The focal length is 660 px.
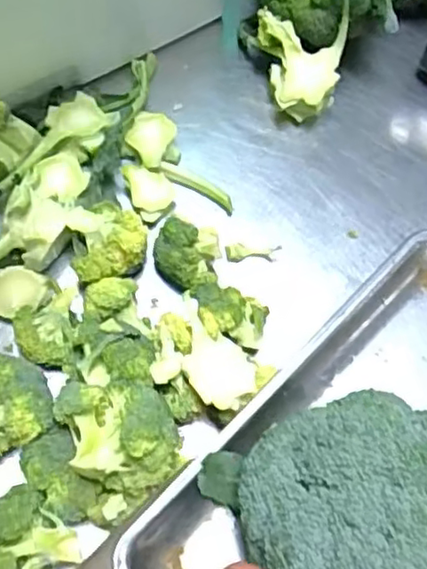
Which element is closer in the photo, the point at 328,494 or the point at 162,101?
the point at 328,494

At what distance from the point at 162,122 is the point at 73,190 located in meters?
0.095

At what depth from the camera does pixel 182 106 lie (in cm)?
54.0

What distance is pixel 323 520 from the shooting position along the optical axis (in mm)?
253

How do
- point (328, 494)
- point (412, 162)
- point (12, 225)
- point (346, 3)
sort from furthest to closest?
point (412, 162) > point (346, 3) > point (12, 225) > point (328, 494)

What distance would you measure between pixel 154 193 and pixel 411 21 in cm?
30.3

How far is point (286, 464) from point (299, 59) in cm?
35.1

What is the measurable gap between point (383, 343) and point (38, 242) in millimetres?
233

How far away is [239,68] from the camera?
56.8cm

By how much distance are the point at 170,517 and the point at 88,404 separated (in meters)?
0.097

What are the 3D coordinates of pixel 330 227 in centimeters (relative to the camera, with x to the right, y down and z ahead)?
(9.1, -4.5, 51.0)

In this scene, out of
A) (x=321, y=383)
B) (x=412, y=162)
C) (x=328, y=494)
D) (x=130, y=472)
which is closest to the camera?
(x=328, y=494)

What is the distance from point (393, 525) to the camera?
24.0 centimetres

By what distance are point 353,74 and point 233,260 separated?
0.218 m

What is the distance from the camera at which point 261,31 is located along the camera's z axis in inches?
20.94

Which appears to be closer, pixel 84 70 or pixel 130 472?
pixel 130 472

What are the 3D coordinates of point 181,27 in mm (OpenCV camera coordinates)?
(-28, -228, 562)

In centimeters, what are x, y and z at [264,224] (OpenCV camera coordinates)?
(3.9, -4.7, 50.5)

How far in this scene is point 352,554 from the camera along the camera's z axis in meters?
0.241

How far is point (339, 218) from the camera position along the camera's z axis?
514mm

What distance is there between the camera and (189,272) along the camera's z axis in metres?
0.455

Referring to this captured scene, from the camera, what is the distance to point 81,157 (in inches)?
19.91
